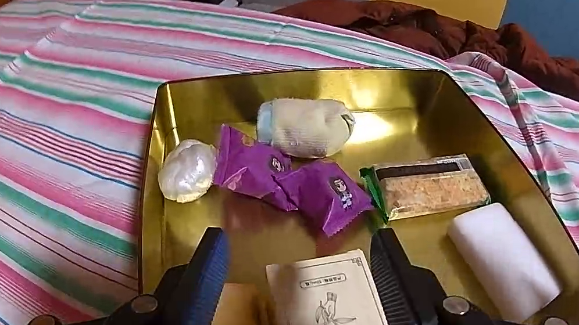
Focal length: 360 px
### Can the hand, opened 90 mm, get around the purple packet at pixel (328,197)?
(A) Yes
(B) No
A

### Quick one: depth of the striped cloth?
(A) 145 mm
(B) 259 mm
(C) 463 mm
B

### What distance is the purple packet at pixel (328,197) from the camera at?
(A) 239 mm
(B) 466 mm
A

